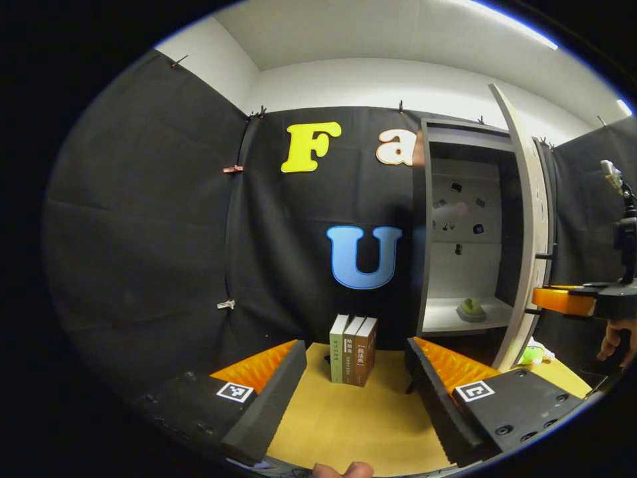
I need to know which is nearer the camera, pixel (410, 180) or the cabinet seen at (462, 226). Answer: cabinet seen at (462, 226)
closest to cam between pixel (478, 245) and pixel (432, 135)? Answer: pixel (432, 135)
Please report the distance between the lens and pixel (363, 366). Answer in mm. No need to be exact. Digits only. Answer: 570
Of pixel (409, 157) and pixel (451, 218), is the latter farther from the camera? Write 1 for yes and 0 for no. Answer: 0
